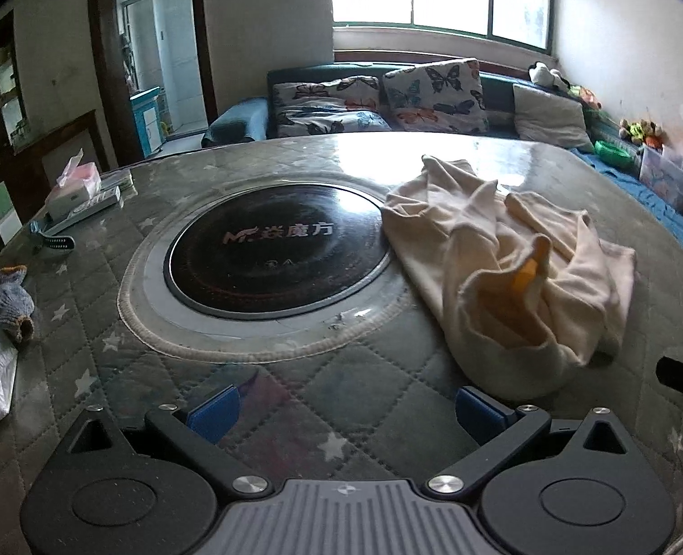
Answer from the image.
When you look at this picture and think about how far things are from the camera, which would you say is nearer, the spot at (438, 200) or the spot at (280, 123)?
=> The spot at (438, 200)
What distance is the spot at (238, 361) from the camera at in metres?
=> Around 0.2 m
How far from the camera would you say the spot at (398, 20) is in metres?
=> Around 2.2 m
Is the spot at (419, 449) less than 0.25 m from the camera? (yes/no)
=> Yes
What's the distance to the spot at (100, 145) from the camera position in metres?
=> Around 1.8 m
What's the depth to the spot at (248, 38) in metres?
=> Around 1.6 m
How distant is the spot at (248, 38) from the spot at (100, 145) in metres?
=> Around 1.3 m
